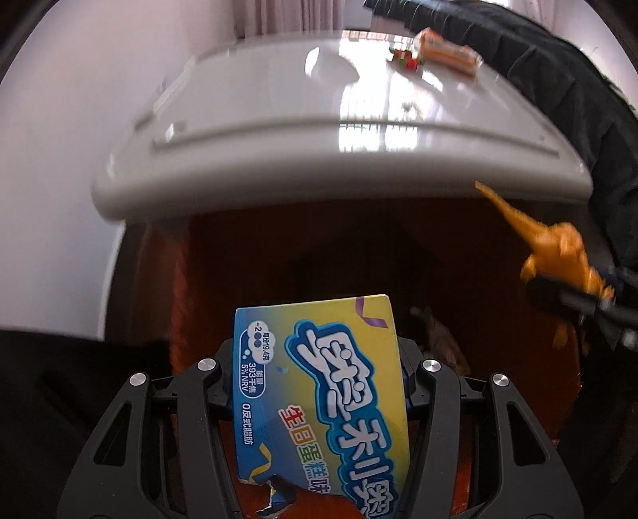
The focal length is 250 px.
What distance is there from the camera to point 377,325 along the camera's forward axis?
76mm

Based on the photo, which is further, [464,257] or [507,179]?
[464,257]

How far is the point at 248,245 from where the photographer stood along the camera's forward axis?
22.4 centimetres

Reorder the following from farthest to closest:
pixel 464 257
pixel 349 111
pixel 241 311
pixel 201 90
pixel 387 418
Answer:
pixel 464 257 > pixel 201 90 > pixel 349 111 > pixel 241 311 > pixel 387 418

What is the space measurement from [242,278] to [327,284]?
11.4 cm

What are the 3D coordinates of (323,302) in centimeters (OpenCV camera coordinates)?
(0.1, 1.4, 8.1)

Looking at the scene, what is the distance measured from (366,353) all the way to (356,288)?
0.262 m

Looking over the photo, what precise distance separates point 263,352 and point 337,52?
41.3 cm

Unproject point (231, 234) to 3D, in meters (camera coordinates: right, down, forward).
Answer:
(-0.081, -0.023, 0.209)

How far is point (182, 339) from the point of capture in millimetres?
147

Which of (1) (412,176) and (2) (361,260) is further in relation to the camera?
(2) (361,260)

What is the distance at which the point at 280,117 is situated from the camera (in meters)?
0.179

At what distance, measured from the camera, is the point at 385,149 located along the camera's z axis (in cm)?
15.1

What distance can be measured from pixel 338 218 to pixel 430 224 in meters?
0.095

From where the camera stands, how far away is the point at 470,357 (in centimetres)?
32.2

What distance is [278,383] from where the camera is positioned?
67 millimetres

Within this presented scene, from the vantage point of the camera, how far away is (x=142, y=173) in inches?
5.77
